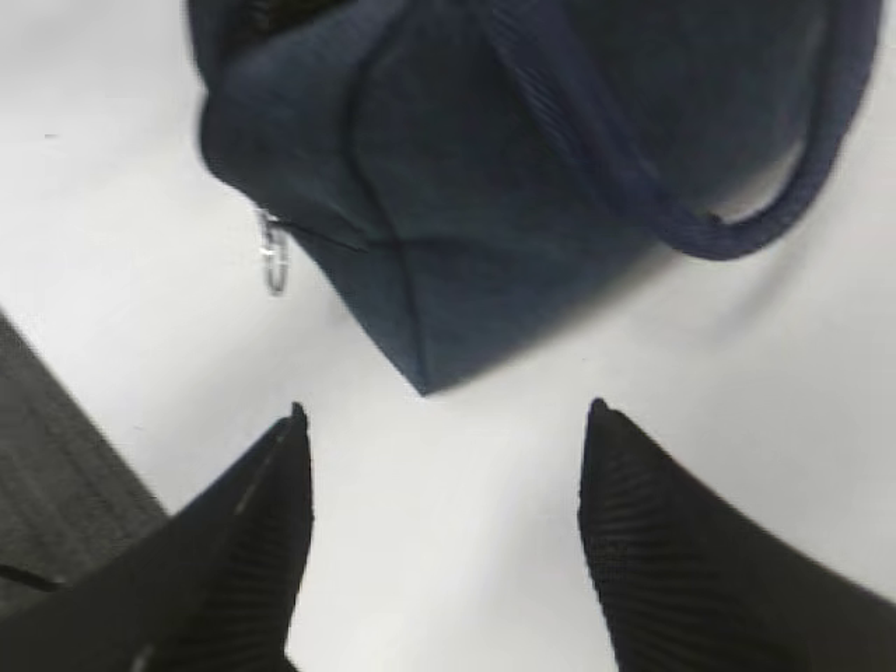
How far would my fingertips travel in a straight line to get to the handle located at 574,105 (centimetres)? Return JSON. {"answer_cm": 8.5}
